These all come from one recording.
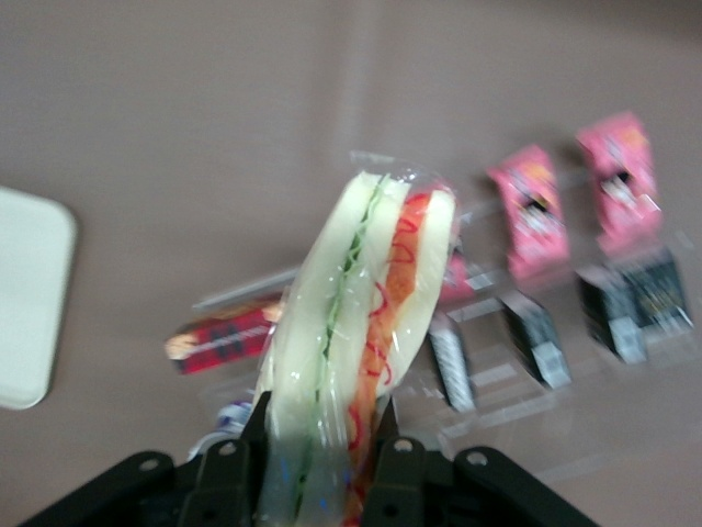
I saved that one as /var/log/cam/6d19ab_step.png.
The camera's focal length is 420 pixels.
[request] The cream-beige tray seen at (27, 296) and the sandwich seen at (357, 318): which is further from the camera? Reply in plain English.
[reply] I think the cream-beige tray.
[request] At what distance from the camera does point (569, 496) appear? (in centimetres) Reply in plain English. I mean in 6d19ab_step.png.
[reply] Its depth is about 54.9 cm.
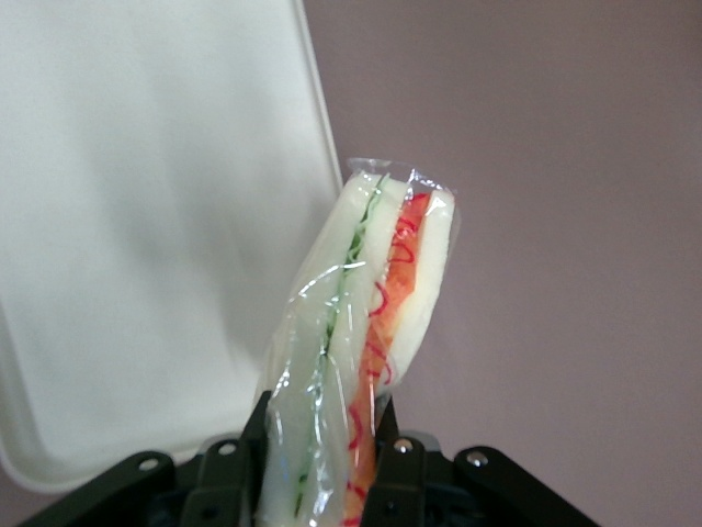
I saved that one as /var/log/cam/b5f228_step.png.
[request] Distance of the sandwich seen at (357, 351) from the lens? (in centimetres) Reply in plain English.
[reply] Its depth is about 13.5 cm.
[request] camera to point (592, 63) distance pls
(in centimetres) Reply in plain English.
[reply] Estimated at 32.2 cm.
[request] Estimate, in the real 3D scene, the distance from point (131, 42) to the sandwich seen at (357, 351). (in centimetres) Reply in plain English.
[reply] approx 28.2 cm
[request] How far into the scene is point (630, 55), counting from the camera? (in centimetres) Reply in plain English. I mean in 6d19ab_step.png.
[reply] Close to 47.0 cm.
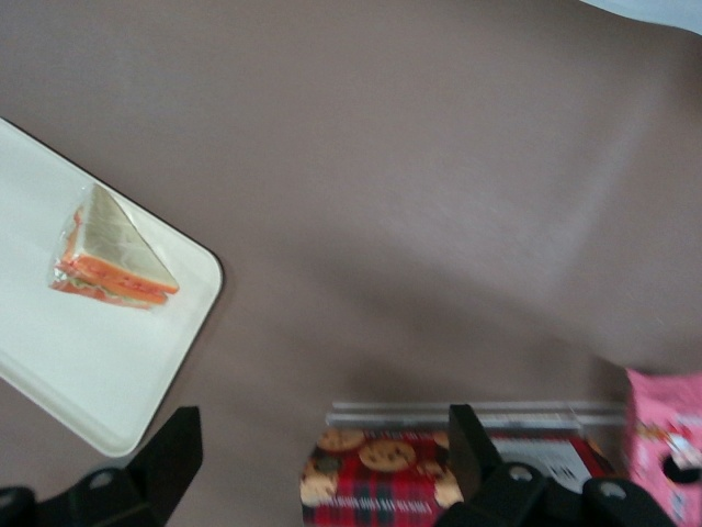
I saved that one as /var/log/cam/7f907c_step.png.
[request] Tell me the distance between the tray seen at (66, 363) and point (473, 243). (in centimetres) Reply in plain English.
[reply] Estimated: 48.0 cm.
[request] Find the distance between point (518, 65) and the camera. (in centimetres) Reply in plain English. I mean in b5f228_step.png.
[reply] Depth: 31.6 cm.
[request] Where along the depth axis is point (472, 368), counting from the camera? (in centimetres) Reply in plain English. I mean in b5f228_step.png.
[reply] It's 32.5 cm away.
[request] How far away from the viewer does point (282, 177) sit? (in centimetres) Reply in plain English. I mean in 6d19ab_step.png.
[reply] It's about 49.5 cm away.
